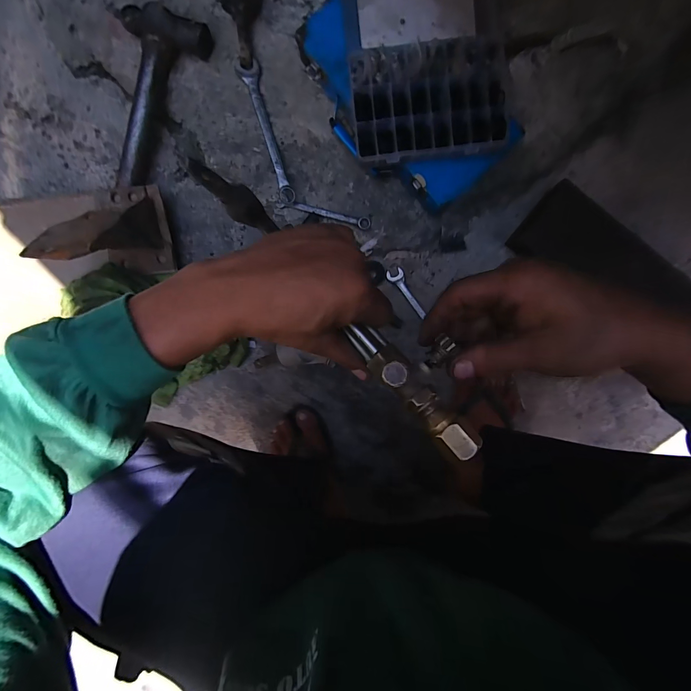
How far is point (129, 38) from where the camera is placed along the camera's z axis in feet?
1.67

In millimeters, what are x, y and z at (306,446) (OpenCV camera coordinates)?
(-64, 166, 552)

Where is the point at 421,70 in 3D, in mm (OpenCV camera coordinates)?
(100, -359, 438)

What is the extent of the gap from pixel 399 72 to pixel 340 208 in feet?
0.63

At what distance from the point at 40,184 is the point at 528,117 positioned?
0.82 metres

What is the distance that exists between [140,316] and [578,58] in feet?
2.32

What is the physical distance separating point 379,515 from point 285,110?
0.67m

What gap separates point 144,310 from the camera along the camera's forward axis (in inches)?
8.18

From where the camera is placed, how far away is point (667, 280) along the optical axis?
51.4cm

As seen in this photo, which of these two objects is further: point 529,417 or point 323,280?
point 529,417

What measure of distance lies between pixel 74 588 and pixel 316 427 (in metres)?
0.38

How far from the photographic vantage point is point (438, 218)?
1.748 feet

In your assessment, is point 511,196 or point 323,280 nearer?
point 323,280

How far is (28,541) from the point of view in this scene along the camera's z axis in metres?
0.19

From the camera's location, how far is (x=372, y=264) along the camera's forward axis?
0.56 metres

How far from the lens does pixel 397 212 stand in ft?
1.76

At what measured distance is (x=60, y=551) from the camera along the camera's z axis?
20.6 centimetres

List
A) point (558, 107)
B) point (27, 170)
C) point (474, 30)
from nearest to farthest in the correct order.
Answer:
1. point (474, 30)
2. point (558, 107)
3. point (27, 170)

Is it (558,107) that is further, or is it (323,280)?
(558,107)

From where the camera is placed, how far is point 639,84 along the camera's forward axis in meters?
0.53

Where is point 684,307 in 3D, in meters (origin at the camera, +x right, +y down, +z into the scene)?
(0.521, -0.059, 0.517)

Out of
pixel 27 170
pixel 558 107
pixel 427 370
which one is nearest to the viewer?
pixel 427 370

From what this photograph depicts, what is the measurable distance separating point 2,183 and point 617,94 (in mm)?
1037
